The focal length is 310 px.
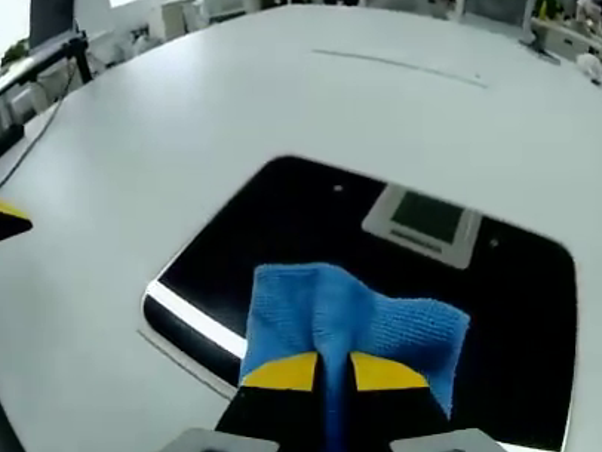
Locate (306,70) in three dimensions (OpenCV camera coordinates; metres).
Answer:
(0.005, -0.212, 0.389)

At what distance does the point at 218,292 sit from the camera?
0.158m

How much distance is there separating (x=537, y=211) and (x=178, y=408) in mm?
262

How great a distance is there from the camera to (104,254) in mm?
187

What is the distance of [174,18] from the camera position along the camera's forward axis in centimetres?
347.1

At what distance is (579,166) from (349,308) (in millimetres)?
300

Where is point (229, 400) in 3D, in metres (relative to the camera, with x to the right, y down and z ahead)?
(-0.033, 0.079, 0.124)

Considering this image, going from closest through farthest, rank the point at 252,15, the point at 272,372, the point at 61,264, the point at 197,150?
1. the point at 272,372
2. the point at 61,264
3. the point at 197,150
4. the point at 252,15

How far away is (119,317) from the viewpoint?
15.3 cm

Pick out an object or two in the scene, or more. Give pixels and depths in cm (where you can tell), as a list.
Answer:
- cleaning cloth (355, 317): 11.8 cm
- mirror (315, 224)

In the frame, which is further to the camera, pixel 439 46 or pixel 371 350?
pixel 439 46

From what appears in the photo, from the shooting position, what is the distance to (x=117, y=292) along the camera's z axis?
0.165 metres

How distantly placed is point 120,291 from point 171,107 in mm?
259

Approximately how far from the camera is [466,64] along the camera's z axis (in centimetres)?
41.7

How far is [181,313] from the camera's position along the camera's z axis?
0.150 m

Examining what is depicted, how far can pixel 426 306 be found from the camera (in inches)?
4.20

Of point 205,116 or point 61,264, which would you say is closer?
point 61,264

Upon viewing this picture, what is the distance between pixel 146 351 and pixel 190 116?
0.844ft
